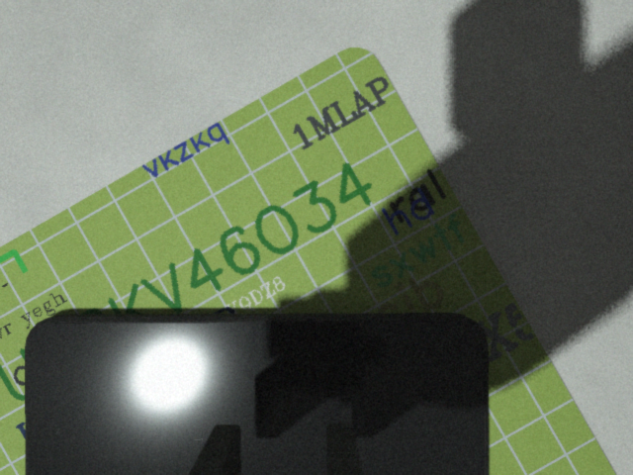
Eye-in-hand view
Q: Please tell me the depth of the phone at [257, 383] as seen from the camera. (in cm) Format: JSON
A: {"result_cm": 16.2}
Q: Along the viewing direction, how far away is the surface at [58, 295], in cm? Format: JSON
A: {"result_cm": 17.1}
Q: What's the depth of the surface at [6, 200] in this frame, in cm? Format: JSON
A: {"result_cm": 17.2}
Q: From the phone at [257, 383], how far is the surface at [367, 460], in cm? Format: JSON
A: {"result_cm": 4.5}
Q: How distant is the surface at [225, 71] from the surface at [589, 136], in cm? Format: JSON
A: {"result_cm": 13.1}
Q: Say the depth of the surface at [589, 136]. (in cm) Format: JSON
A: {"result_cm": 17.1}
